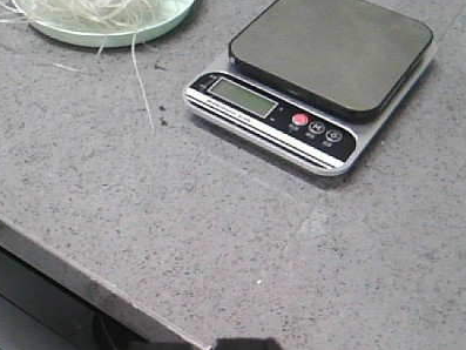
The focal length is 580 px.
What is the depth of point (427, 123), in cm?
48.2
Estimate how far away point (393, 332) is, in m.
0.363
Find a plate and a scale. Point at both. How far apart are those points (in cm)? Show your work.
Plate: pixel (171, 14), depth ≈ 53.3 cm
Scale: pixel (317, 73), depth ≈ 46.1 cm
Offset across the image ≈ 13.9 cm
Depth offset = 53.3 - 46.1 = 7.2 cm
Straight-line distance = sqrt(offset across the image^2 + depth offset^2) = sqrt(13.9^2 + 7.2^2) = 15.7 cm
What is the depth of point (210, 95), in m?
0.462
